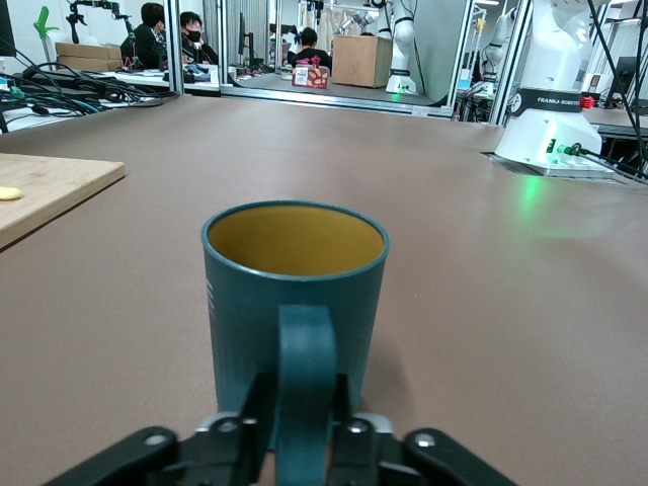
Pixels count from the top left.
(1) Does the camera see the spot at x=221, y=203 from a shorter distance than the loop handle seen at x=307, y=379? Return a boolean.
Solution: false
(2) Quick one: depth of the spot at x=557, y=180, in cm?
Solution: about 71.9 centimetres
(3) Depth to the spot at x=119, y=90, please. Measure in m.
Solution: about 1.193 metres
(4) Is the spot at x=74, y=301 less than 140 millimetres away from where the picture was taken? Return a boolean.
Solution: false
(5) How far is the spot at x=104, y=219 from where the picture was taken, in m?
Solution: about 0.397 metres
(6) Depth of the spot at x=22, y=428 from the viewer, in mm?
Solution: about 180 millimetres
